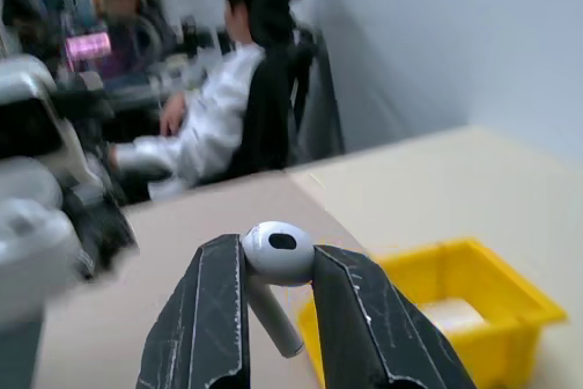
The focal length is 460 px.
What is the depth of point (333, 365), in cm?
7.7
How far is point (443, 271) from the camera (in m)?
0.406
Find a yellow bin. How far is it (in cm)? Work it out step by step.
Location: (496, 350)
Opposite edges: (436, 244), (533, 365)
Apparent span = sqrt((533 - 436)^2 + (365 - 244)^2) = 155 px
Physical span: about 11.7 cm
Depth = focal length * physical span / apparent span = 460 * 11.7 / 155 = 34.7 cm
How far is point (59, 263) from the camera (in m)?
0.159
